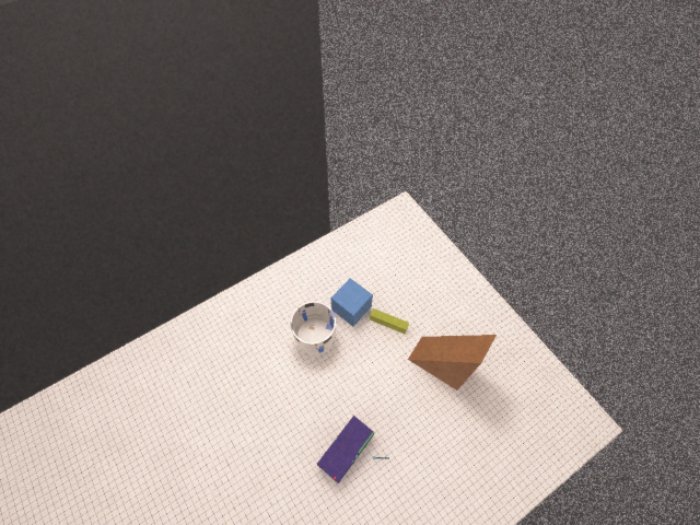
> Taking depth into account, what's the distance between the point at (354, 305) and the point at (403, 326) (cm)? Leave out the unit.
9.3
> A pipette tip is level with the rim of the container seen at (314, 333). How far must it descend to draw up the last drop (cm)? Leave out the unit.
6.5
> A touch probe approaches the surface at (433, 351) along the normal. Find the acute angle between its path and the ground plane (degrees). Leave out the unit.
32
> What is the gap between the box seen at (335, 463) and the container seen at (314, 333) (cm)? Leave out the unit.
11.7
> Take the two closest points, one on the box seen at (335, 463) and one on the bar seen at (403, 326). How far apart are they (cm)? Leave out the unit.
16.9
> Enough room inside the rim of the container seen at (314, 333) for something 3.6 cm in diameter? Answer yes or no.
yes
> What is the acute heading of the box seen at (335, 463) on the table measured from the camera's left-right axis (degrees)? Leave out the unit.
52
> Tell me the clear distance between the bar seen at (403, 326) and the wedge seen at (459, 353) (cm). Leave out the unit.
2.7
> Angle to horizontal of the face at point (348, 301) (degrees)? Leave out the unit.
1
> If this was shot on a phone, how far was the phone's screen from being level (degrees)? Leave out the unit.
29
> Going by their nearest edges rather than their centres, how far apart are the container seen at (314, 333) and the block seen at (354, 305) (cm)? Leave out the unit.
2.1
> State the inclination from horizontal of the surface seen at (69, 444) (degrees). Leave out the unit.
0
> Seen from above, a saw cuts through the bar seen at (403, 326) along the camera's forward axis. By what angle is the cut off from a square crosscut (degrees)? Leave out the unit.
24
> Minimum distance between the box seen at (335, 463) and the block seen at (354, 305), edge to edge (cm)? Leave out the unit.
15.7
